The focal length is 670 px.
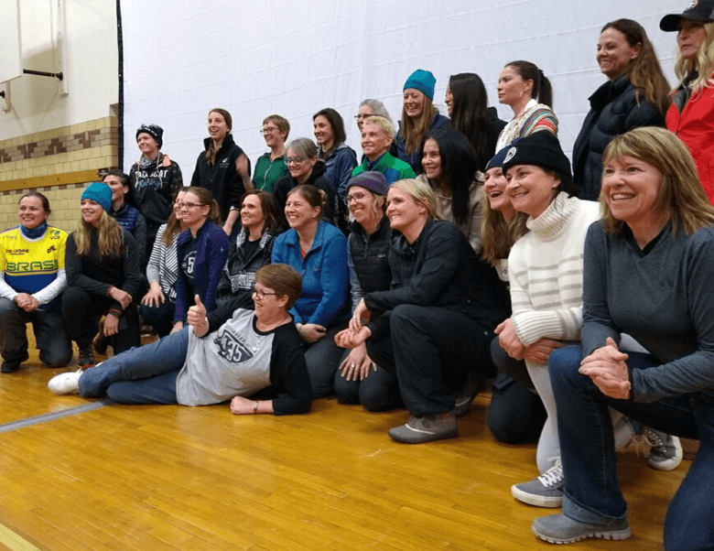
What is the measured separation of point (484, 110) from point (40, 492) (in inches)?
102

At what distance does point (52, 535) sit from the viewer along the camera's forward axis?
1.90m

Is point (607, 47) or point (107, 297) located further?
point (107, 297)

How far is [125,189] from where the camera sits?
5086 mm

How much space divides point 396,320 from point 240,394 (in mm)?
1000

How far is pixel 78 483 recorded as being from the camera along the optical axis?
2.30 metres

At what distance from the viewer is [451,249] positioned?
279cm

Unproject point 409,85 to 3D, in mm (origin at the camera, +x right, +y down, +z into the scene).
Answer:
(290, -1047, 3682)

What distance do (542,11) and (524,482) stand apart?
294cm

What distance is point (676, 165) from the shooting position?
1632mm

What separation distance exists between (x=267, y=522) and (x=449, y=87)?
7.82ft

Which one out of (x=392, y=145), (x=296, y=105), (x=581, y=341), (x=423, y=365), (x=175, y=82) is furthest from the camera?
(x=175, y=82)

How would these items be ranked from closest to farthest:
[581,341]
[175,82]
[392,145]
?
[581,341]
[392,145]
[175,82]

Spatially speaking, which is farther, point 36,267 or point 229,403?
point 36,267

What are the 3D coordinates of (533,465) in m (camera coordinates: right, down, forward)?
(0.63, 0.68, 2.39)

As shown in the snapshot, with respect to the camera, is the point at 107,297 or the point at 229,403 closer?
the point at 229,403

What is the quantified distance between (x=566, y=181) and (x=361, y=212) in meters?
1.27

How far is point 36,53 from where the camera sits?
824 centimetres

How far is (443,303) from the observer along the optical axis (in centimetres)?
284

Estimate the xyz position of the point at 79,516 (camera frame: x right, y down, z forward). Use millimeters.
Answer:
(-843, 732, 2027)

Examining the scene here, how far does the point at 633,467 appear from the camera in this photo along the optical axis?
2369mm

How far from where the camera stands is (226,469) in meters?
2.39

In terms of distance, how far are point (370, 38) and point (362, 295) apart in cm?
241
